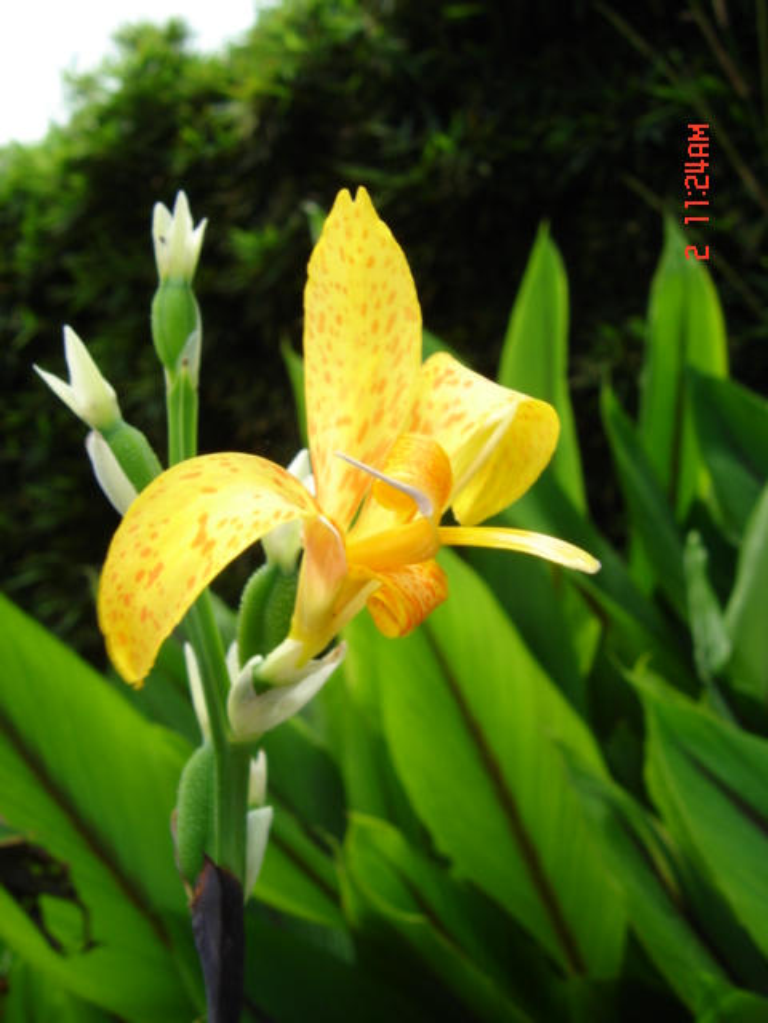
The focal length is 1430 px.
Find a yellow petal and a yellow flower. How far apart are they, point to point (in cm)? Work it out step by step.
Yellow petal: pixel (356, 349), depth ~ 31.7 cm
Yellow flower: pixel (359, 472), depth ~ 31.8 cm
Difference across the image ~ 2.7 cm
Depth difference = 31.8 - 31.7 = 0.1 cm
Straight-line distance = sqrt(difference across the image**2 + depth difference**2) = sqrt(2.7**2 + 0.1**2) = 2.7 cm
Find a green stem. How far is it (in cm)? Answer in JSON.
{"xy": [210, 662], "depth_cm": 30.5}
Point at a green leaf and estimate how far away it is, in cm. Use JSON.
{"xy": [498, 772], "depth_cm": 55.3}
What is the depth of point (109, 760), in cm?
50.2
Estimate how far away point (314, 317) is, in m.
0.312
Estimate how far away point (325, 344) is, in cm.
31.6
